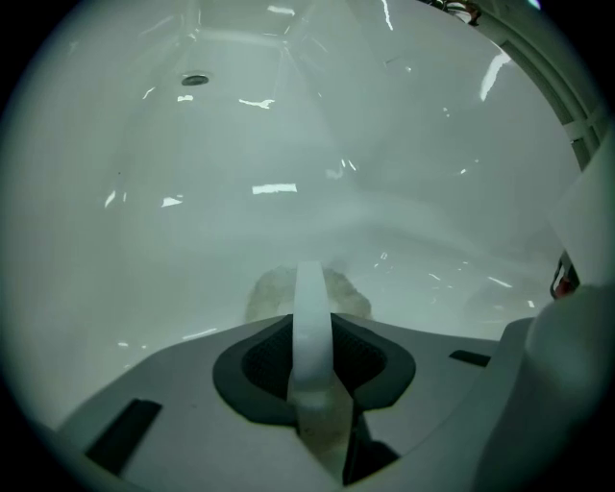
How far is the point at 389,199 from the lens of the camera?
0.256 metres

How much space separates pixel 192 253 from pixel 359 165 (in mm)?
332

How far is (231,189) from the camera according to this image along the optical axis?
186 mm

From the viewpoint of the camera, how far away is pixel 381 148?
245 millimetres

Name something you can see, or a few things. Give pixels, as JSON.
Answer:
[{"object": "grey cloth", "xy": [261, 294]}]

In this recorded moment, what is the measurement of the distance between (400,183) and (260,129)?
284mm

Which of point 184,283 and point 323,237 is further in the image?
point 323,237

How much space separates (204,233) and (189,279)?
0.058m

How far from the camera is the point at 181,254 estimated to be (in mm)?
143

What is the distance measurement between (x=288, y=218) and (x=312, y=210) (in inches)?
1.83

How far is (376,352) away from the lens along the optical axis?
0.172ft

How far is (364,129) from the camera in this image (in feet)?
0.836

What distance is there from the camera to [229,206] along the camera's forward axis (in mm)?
181

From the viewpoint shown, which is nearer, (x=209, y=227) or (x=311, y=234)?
(x=209, y=227)

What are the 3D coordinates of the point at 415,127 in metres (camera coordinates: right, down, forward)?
(0.197, -0.221, 0.187)

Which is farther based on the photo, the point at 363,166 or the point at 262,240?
the point at 363,166

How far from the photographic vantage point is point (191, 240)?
0.497 ft

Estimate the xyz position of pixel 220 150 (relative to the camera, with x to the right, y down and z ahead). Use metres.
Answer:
(-0.140, -0.152, 0.184)
